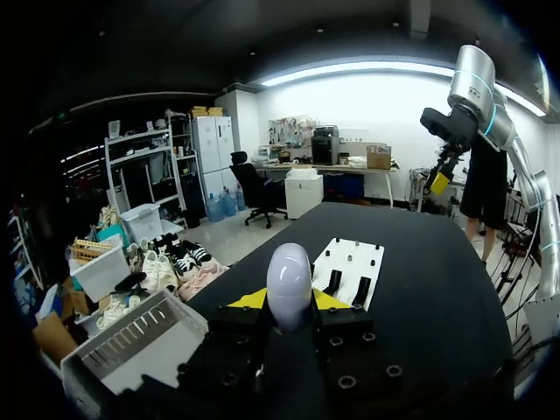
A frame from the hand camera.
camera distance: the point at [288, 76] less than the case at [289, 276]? No.
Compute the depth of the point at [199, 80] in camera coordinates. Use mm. 2415
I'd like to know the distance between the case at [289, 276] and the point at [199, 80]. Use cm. 396.6
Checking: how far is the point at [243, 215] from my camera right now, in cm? 312.4
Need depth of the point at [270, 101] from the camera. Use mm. 3427
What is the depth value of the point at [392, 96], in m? 2.218
